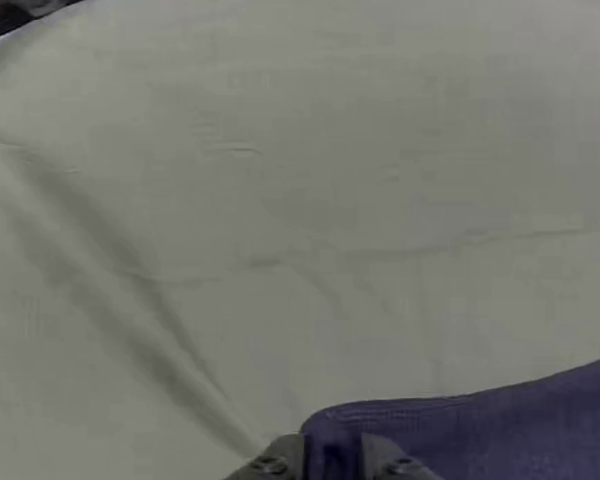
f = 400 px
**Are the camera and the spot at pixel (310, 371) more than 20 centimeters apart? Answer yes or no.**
no

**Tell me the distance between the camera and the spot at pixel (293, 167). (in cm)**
20.3 centimeters

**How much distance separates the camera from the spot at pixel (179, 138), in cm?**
23.3 centimeters

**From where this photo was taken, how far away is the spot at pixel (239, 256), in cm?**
16.6 centimeters

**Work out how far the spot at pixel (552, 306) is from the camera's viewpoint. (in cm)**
13.7 centimeters

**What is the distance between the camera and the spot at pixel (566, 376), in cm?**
11.4 centimeters

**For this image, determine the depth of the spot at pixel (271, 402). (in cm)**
12.4 centimeters

